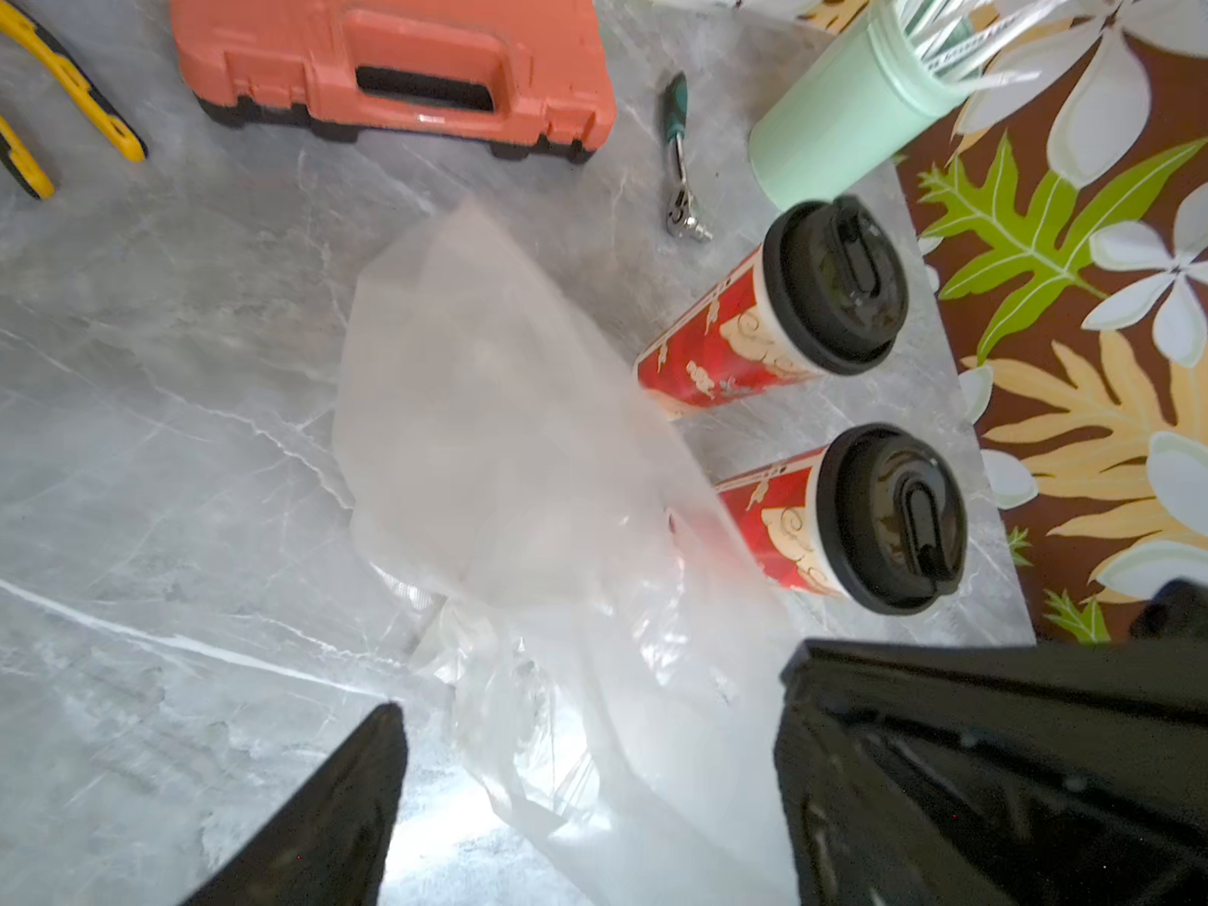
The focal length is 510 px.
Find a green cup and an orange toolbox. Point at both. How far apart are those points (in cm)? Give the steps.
Green cup: at (864, 102), depth ~ 40.7 cm
Orange toolbox: at (486, 70), depth ~ 35.0 cm
Offset in the image plane ~ 29.2 cm
Depth offset = 40.7 - 35.0 = 5.7 cm
Distance = sqrt(offset in the image plane**2 + depth offset**2) = sqrt(29.2**2 + 5.7**2) = 29.8 cm
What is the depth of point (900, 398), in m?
0.542
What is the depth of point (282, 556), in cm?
28.8
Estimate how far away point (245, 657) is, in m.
0.273
